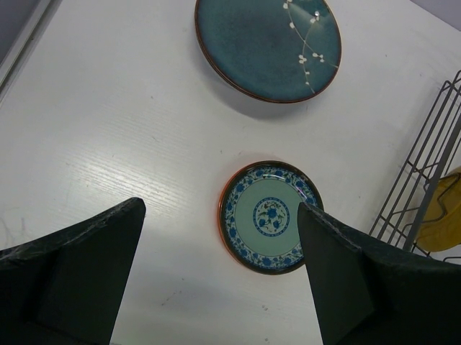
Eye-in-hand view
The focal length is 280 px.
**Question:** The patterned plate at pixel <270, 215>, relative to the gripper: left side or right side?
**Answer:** I'm going with right.

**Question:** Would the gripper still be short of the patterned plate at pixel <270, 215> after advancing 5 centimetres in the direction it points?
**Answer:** Yes

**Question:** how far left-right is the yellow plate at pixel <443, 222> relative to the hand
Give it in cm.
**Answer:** For the yellow plate at pixel <443, 222>: 27.7 centimetres right.

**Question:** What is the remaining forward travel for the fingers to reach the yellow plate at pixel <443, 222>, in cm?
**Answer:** Close to 10.0 centimetres.

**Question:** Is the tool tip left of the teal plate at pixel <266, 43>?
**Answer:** Yes

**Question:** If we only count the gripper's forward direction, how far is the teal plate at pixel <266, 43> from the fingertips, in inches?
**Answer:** Approx. 12.4 inches.

